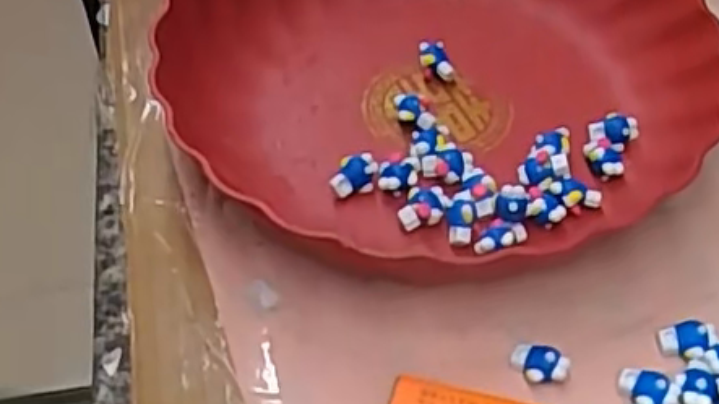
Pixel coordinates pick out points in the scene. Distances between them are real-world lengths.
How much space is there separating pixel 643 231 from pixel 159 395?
0.209 meters

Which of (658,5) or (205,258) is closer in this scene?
(205,258)

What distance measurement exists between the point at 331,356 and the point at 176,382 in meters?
0.058

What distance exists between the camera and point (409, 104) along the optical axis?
433mm

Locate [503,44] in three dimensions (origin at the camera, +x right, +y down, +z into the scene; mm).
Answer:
(78, -85, 499)

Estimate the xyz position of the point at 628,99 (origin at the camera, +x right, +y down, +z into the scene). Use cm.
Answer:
(13.2, -5.0, 45.0)

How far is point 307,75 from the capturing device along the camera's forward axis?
46.5 cm

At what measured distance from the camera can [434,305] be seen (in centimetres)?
37.1

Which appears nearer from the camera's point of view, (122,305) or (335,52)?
(122,305)

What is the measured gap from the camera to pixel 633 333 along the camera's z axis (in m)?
0.363

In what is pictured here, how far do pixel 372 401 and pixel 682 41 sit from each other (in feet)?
0.767

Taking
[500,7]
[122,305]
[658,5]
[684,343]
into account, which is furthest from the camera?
[500,7]

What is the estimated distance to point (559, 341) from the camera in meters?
0.356

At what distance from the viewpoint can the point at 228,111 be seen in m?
0.437

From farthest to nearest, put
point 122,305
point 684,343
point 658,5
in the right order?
point 658,5
point 122,305
point 684,343

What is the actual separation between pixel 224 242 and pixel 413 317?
87 millimetres

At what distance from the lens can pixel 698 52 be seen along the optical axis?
42.3 cm

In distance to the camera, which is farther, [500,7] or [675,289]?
[500,7]

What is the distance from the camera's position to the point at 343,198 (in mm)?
411

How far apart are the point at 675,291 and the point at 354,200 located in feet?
0.464

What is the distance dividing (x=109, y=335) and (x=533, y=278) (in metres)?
0.171

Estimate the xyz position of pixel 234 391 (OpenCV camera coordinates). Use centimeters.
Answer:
(-4.6, 7.0, 35.1)

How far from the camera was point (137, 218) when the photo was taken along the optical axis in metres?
0.411
